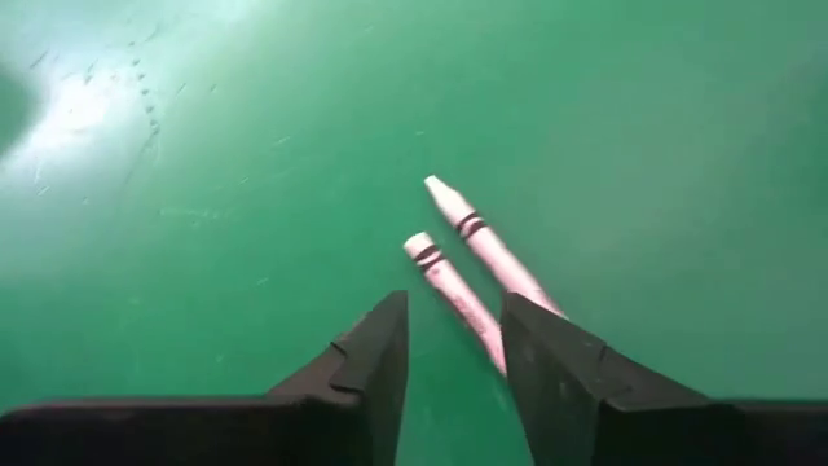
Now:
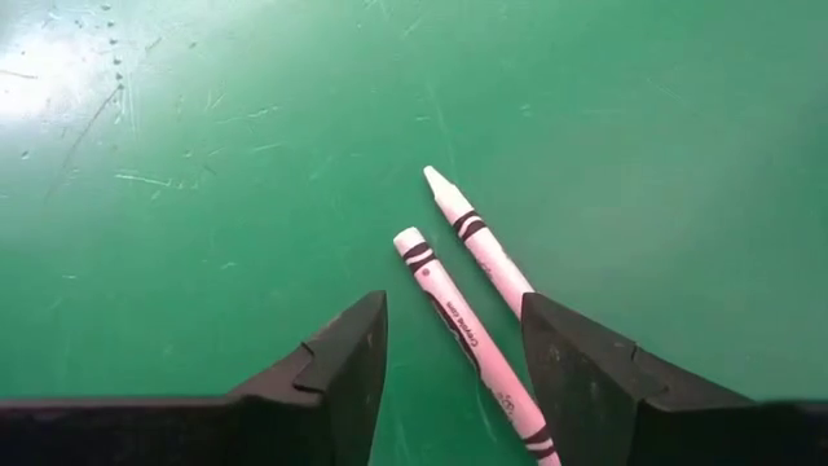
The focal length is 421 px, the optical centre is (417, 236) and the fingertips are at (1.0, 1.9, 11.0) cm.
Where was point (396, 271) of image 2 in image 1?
[408, 273]
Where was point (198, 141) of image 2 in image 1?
[227, 174]
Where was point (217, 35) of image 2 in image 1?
[235, 76]
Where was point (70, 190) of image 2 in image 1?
[125, 227]
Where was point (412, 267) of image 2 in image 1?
[423, 268]
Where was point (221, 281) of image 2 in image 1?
[258, 295]
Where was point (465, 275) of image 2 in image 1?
[471, 271]
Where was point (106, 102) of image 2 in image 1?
[145, 147]
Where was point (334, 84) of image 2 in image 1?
[339, 109]
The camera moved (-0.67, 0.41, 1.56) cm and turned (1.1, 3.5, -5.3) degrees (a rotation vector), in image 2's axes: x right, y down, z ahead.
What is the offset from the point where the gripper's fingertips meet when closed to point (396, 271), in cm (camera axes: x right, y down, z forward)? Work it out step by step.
In image 1: (408, 273)
Lens distortion: small
Without the rotation = (408, 273) rotated by (-1.1, -3.5, 5.3) degrees = (378, 279)
Parallax in x = 378 − 396 = -18 px
Pixels from centre = 378 − 417 = -39 px
Depth = (focal length × move right − pixels from centre × move ahead) / parallax = (421 × (-0.67) − (-39) × 1.56) / (-18) = (-282.07 − (-60.84)) / (-18) = -221.23 / (-18) = 12.3 cm
Right of the camera = (x − centre x) × depth / focal length = (396 − 417) × 12.3 / 421 = -0.6 cm
Down from the camera = (y − centre y) × depth / focal length = (271 − 236) × 12.3 / 421 = 1.0 cm
Offset = (right, down, depth) − fingertips = (-0.6, 1.0, 12.3) − (1.0, 1.9, 11.0) = (-1.6, -0.9, 1.3) cm
If I closed now, would that point be between the fingertips? no
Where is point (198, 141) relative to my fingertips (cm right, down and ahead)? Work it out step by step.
In image 1: (227, 174)
Lens distortion: small
Without the rotation = (227, 174) rotated by (-1.1, -3.5, 5.3) degrees = (202, 162)
Parallax in y = 162 − 141 = 21 px
Pixels from centre = 162 − 236 = -74 px
Depth = (focal length × move down − pixels from centre × move ahead) / parallax = (421 × 0.41 − (-74) × 1.56) / 21 = (172.61 − (-115.44)) / 21 = 288.05 / 21 = 13.7 cm
Right of the camera = (x − centre x) × depth / focal length = (198 − 417) × 13.7 / 421 = -7.1 cm
Down from the camera = (y − centre y) × depth / focal length = (141 − 236) × 13.7 / 421 = -3.1 cm
Offset = (right, down, depth) − fingertips = (-7.1, -3.1, 13.7) − (1.0, 1.9, 11.0) = (-8.1, -5.0, 2.7) cm
If I closed now, would that point be between the fingertips? no
